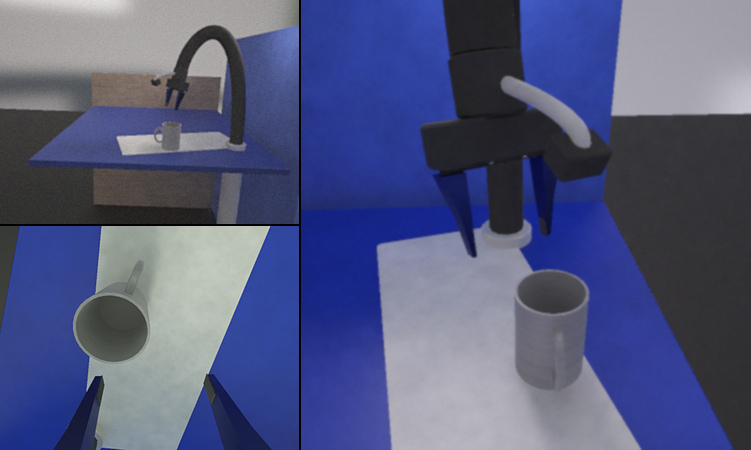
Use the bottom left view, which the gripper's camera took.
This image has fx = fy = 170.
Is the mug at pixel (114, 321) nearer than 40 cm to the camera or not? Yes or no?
yes

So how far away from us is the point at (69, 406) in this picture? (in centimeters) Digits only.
36.3

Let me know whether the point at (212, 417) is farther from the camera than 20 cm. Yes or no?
yes

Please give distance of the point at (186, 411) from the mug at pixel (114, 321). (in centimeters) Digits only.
25.4

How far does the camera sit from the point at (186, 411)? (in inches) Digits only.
14.9

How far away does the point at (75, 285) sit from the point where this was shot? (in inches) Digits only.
10.5

